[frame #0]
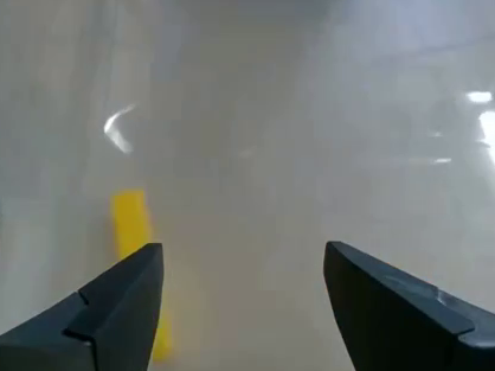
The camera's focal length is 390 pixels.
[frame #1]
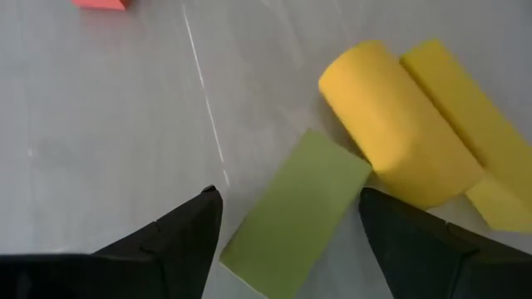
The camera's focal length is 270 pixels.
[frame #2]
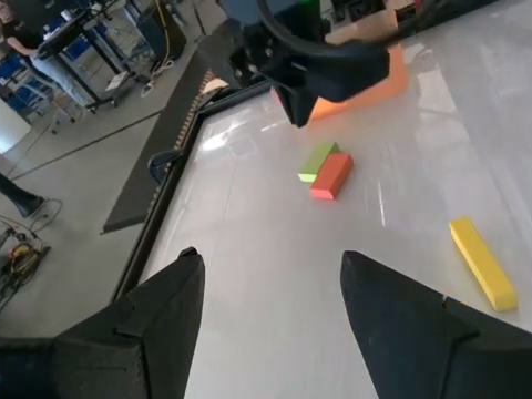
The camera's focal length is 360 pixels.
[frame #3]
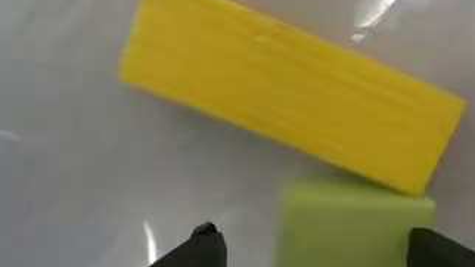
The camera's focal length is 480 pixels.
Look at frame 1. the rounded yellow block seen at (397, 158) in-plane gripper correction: Right 33 millimetres / up 23 millimetres
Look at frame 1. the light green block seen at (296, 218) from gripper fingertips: 14 millimetres
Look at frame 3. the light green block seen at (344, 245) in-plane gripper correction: Right 5 millimetres / up 2 millimetres
